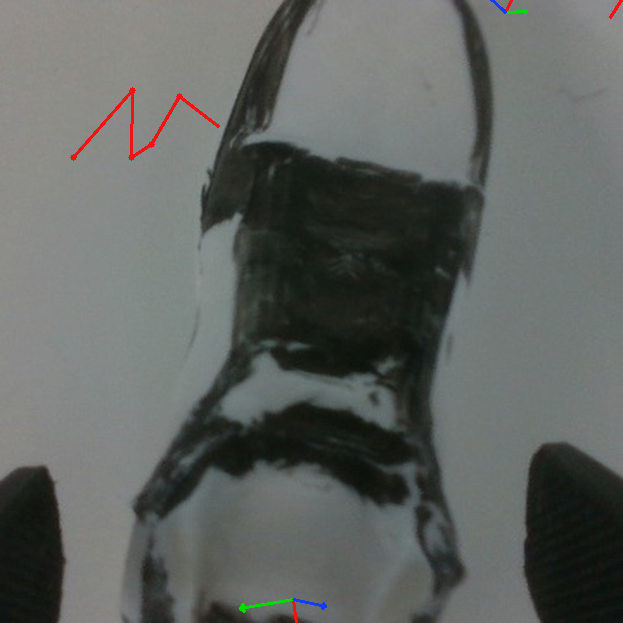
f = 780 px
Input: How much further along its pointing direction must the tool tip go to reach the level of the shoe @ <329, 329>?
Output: 0.7 inches
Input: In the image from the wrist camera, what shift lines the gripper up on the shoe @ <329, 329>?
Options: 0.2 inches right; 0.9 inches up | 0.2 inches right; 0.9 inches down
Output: 0.2 inches right; 0.9 inches up
